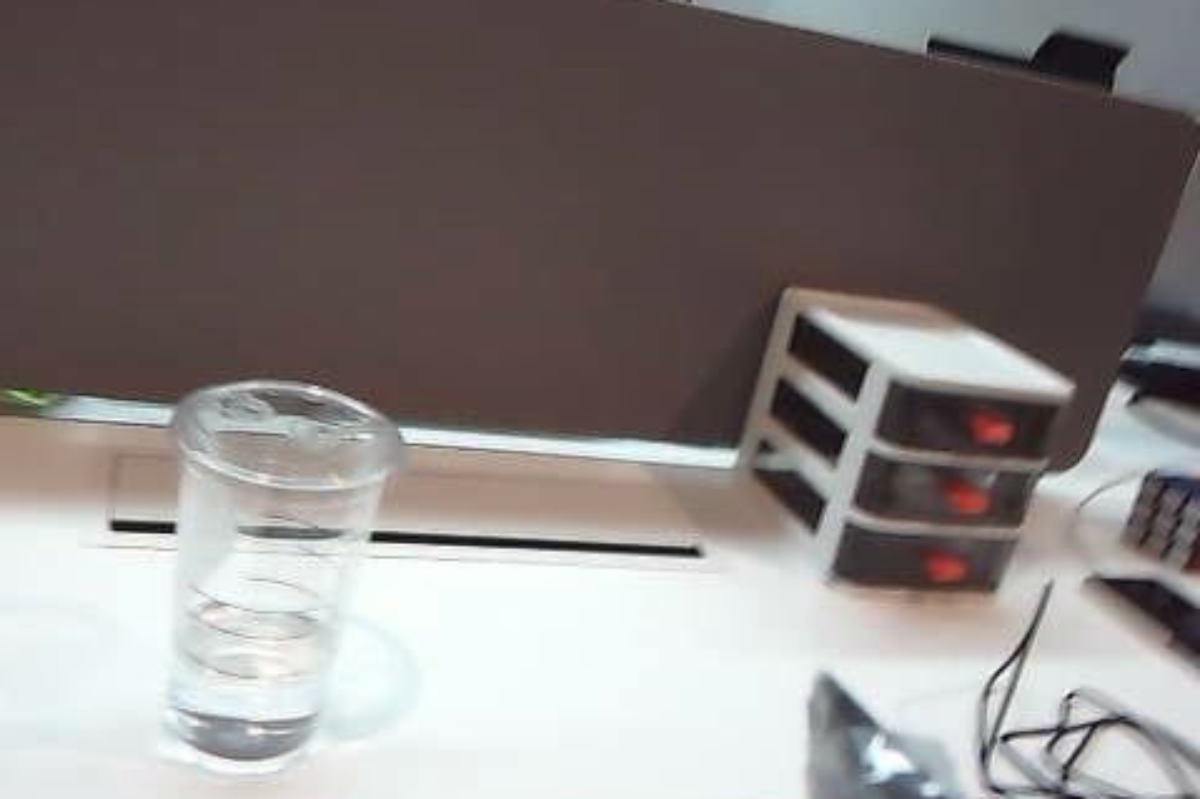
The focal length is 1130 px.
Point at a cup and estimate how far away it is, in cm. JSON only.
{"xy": [276, 574], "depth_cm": 44.4}
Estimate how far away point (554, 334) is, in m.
0.80
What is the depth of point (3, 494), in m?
0.64
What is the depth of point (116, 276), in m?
0.71
